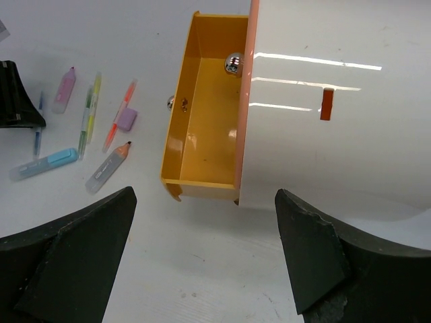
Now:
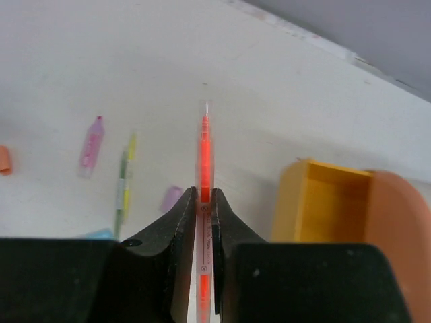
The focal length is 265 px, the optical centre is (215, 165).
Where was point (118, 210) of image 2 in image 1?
[82, 132]
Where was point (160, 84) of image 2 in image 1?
[122, 39]
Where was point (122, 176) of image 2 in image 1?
[88, 106]
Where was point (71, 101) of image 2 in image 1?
[54, 60]
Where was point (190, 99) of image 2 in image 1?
[145, 46]
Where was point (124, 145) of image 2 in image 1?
[91, 85]
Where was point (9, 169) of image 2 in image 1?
hidden
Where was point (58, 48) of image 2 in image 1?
[47, 27]
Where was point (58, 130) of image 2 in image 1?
[42, 81]
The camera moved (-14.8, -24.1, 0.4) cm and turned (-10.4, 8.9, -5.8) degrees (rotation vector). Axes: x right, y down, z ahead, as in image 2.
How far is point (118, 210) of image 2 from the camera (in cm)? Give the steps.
Match in image 1: (82, 132)
Lens distortion: small
Corrected for the turn = (82, 132) rotated by (10.4, -8.9, 5.8) degrees = (25, 57)
Disparity in y = 57 - 210 = -153 px
Pixels from centre = 57 - 165 = -108 px
Depth = (focal length * move down - pixels from centre * move ahead) / disparity = (265 * (-24.1) - (-108) * 0.4) / (-153) = (-6386.5 - (-43.2)) / (-153) = -6343.3 / (-153) = 41.5 cm
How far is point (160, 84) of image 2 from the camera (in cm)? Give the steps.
Match in image 1: (122, 39)
Lens distortion: small
Corrected for the turn = (122, 39) rotated by (10.4, -8.9, 5.8) degrees = (77, -52)
Disparity in y = -52 - 84 = -136 px
Pixels from centre = -52 - 165 = -217 px
Depth = (focal length * move down - pixels from centre * move ahead) / disparity = (265 * (-24.1) - (-217) * 0.4) / (-136) = (-6386.5 - (-86.8)) / (-136) = -6299.7 / (-136) = 46.3 cm
